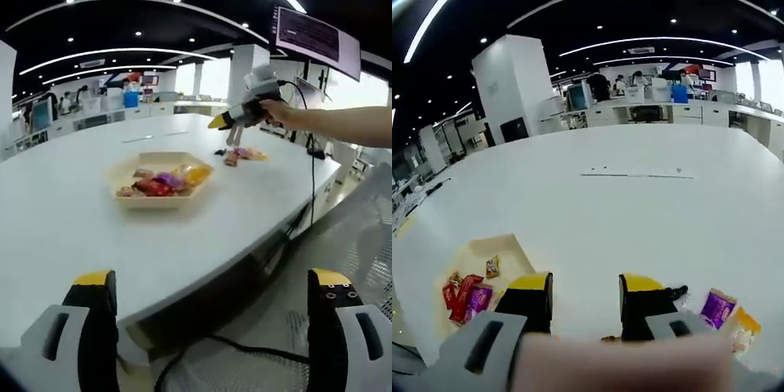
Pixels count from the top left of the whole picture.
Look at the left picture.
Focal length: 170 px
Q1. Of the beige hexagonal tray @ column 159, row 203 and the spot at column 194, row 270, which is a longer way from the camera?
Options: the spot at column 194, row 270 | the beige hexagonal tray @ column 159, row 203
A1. the beige hexagonal tray @ column 159, row 203

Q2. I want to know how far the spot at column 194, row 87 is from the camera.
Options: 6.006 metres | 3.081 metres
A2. 6.006 metres

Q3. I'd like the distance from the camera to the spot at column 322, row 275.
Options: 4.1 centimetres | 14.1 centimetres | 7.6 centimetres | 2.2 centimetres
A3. 7.6 centimetres

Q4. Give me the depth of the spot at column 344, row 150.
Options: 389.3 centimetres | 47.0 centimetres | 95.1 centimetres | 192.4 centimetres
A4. 192.4 centimetres

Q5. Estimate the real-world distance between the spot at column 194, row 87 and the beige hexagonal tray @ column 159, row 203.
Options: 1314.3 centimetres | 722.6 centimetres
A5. 722.6 centimetres

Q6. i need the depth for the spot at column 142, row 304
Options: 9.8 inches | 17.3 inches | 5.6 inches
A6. 5.6 inches

